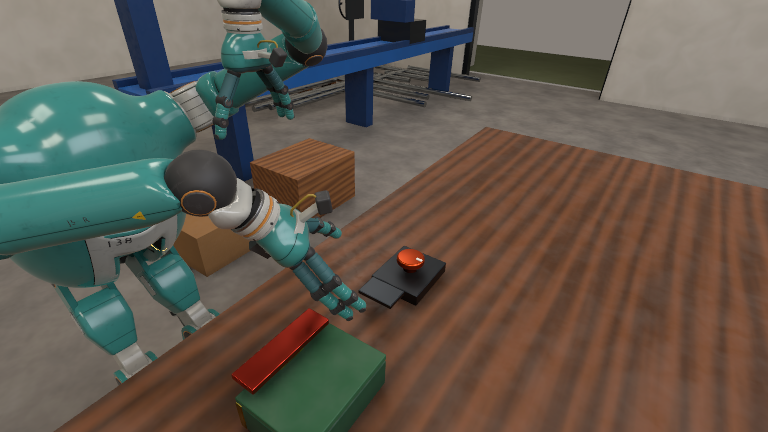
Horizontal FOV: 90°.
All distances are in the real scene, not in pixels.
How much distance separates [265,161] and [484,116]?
9.822ft

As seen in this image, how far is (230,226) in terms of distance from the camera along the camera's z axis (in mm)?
430

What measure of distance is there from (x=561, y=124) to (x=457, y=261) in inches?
166.28

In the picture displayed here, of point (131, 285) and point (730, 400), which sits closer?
point (730, 400)

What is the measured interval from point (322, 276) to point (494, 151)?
3.329ft

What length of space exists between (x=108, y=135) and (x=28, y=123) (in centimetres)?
12.0

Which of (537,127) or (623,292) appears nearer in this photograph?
(623,292)

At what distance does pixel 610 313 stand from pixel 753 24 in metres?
5.593

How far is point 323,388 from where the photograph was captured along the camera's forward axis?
48.9 cm

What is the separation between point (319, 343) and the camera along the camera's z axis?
21.65 inches

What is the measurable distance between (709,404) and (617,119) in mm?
4932

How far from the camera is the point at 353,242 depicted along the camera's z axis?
863mm

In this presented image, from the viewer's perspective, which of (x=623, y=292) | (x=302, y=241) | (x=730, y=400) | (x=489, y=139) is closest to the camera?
(x=302, y=241)

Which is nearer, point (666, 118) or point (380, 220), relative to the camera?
point (380, 220)

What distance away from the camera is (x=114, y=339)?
3.338 ft

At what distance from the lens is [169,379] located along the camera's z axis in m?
0.562

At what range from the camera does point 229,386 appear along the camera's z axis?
0.555 m

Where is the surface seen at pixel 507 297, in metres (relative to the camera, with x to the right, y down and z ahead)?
(0.233, 0.154, 0.728)

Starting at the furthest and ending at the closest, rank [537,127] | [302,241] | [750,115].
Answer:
[750,115]
[537,127]
[302,241]

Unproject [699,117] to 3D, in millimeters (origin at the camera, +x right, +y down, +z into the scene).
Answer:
(3939, -1230, 4828)

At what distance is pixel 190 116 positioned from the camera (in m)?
0.910

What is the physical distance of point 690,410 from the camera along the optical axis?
0.546 m

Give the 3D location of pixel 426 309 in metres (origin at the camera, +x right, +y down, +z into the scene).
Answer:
(0.076, 0.168, 0.696)
